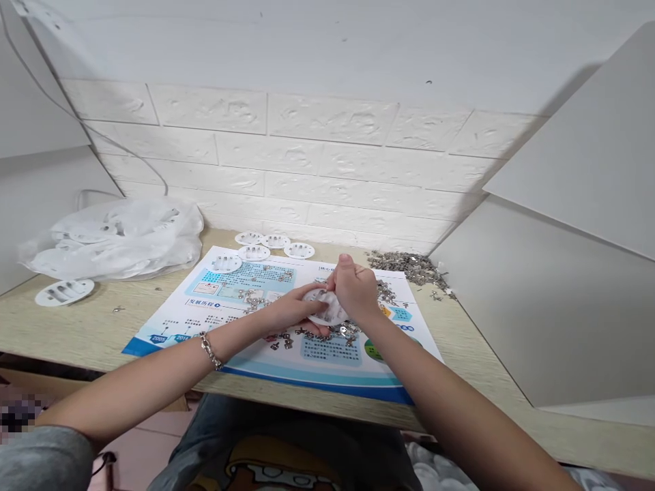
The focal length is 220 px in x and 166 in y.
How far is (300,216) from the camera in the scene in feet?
1.669

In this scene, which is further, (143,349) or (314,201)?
(314,201)

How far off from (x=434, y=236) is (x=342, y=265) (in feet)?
1.154

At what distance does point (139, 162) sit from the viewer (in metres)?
0.399

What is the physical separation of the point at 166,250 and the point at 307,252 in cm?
28.5

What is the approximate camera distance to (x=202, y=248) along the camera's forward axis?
44.2cm

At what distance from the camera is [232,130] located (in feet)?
1.166

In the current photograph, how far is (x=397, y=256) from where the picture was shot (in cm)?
57.2

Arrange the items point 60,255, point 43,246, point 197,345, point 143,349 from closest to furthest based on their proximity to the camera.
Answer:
1. point 197,345
2. point 143,349
3. point 60,255
4. point 43,246

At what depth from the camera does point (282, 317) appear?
0.265 m

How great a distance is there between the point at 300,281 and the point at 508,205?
381mm

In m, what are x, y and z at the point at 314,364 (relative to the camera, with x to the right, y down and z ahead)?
(-0.018, 0.208, 0.286)

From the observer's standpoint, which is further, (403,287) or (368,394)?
(403,287)

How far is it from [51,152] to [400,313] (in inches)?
28.47

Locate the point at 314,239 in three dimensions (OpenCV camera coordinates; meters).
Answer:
(-0.036, -0.019, 0.559)

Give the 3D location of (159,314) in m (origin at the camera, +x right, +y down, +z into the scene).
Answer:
(-0.261, 0.143, 0.293)

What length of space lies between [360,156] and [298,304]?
1.127 ft

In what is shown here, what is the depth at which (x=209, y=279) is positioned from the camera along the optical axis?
14.63 inches

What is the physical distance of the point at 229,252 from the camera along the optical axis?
44.1 cm

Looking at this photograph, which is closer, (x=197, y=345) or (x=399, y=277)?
(x=197, y=345)

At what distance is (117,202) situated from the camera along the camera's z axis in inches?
15.21

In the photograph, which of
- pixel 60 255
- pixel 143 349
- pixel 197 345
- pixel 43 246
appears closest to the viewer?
pixel 197 345

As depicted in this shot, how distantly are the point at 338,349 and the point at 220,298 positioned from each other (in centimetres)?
21.3
